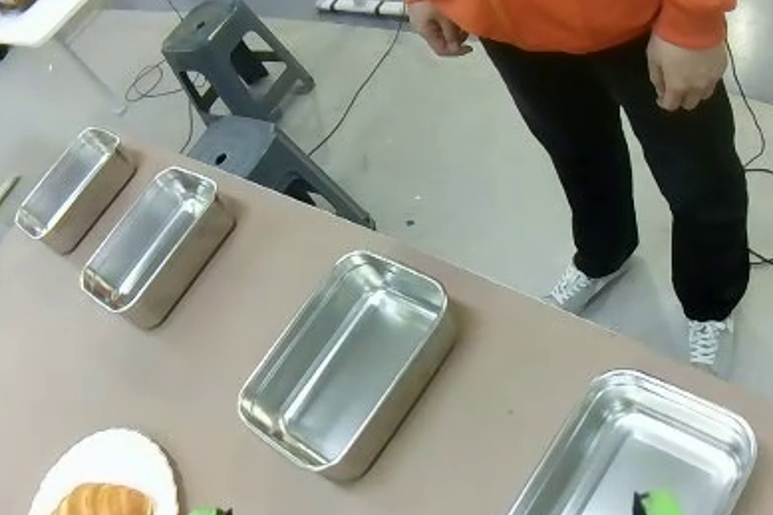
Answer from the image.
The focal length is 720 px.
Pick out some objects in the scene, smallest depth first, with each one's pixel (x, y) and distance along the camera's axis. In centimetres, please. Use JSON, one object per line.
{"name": "rectangular metal container", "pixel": [340, 378], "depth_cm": 63.6}
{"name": "rectangular metal container", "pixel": [148, 261], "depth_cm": 83.4}
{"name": "rectangular metal container", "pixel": [92, 170], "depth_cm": 101.2}
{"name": "gray plastic stool", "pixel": [257, 152], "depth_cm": 160.3}
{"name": "gray plastic stool", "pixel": [209, 40], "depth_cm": 192.3}

